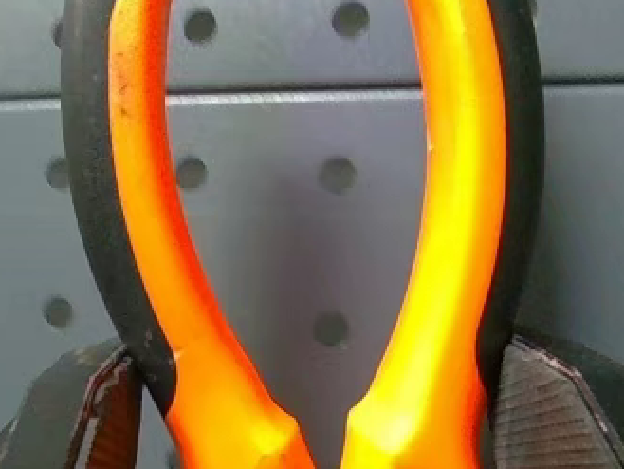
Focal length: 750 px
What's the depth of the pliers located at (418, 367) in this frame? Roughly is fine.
It's 8 cm away.
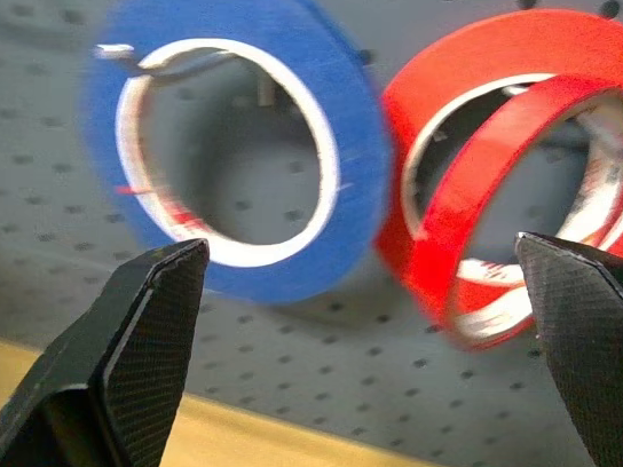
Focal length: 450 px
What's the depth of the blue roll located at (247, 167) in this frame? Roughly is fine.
It's 20 cm away.
